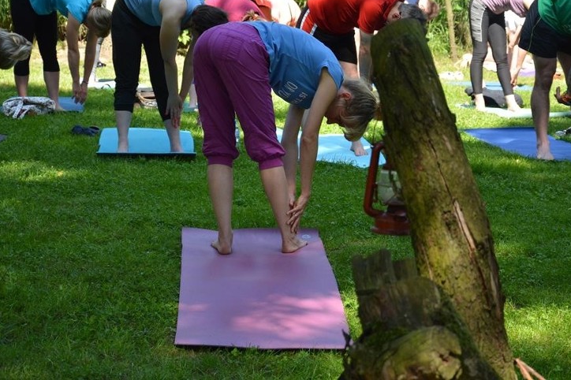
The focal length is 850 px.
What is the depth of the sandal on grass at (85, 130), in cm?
712.9
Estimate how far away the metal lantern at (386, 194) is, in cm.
285.4
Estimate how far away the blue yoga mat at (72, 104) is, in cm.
866.8
